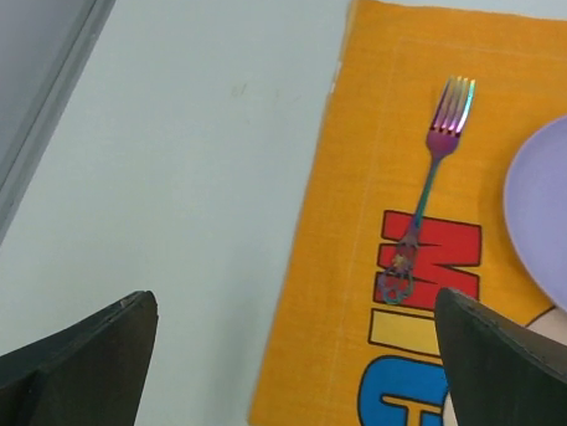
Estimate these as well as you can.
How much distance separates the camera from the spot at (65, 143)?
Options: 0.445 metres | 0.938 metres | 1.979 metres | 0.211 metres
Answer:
0.445 metres
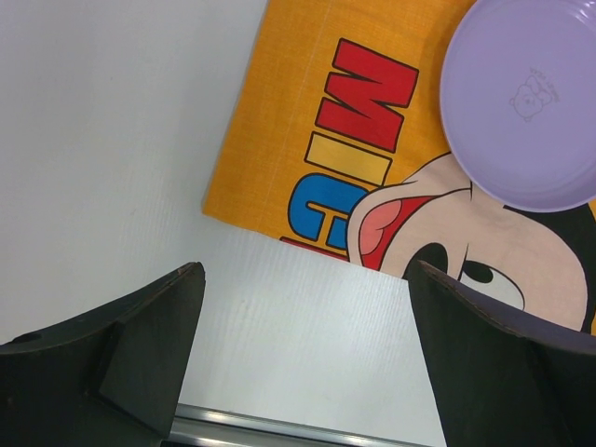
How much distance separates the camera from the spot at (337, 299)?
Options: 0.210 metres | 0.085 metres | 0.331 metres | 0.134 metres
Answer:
0.331 metres
